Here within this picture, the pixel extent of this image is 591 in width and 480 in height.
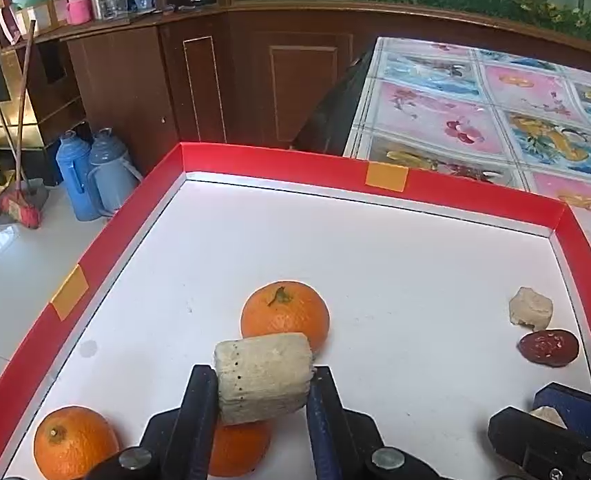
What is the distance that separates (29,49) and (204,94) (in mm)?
766

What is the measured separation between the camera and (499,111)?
1.423ft

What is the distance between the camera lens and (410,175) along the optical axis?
25.0 cm

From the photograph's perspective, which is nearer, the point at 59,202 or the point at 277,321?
the point at 277,321

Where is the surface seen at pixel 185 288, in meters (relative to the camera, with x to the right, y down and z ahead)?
(-0.054, 0.024, 0.204)

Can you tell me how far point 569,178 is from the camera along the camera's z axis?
0.321 metres

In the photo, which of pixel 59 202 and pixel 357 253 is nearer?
pixel 357 253

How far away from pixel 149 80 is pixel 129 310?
53.35 inches

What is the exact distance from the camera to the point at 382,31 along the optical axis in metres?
1.194

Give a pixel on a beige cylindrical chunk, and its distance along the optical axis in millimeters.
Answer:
[266, 360], 110 millimeters

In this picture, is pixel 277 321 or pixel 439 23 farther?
pixel 439 23

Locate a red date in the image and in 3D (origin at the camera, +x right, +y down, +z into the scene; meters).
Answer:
[549, 347], at (0.120, 0.048, 0.169)

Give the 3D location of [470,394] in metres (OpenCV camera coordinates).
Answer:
(0.075, 0.064, 0.161)

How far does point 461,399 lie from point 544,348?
5.0 cm

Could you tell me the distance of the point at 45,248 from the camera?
4.808 feet

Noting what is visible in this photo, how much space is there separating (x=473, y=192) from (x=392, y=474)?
0.213 m

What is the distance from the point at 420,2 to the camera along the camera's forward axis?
46.06 inches

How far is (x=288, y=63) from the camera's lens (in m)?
1.347

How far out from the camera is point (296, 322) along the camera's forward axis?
6.09 inches
